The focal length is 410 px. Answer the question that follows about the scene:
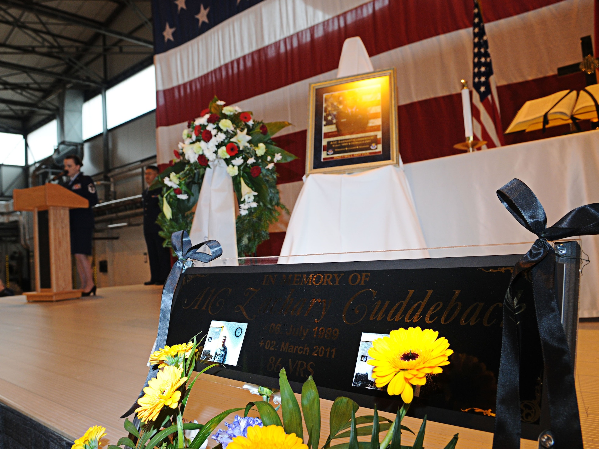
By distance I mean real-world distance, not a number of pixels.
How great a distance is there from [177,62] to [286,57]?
5.05 ft

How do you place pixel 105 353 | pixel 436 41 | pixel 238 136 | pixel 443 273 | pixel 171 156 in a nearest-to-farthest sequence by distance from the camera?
pixel 443 273 → pixel 105 353 → pixel 238 136 → pixel 436 41 → pixel 171 156

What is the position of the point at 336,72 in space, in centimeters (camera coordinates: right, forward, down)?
(29, 332, -122)

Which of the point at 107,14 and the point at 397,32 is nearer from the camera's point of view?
the point at 397,32

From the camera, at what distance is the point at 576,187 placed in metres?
1.32

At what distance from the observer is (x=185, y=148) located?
6.32 feet

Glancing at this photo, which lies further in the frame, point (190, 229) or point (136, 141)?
point (136, 141)

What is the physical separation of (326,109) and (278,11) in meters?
2.51

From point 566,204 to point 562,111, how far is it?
633 millimetres

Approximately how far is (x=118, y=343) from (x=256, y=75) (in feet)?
10.0

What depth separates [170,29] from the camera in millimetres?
4608

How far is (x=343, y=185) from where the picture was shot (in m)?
1.53

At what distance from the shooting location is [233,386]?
54cm

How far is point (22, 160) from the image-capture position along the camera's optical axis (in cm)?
1433

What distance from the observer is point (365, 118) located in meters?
1.60

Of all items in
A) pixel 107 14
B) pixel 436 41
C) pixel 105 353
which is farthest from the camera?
pixel 107 14

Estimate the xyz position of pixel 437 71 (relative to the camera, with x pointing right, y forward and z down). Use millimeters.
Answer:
(957, 2874, -1064)

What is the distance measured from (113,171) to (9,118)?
612cm

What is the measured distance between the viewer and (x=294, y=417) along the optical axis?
0.34m

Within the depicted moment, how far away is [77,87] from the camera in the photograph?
1174 cm

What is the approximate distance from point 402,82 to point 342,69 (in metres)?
1.43

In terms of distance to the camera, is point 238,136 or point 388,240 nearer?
point 388,240

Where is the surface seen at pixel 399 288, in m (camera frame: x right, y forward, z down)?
(0.12, 0.48, 0.07)
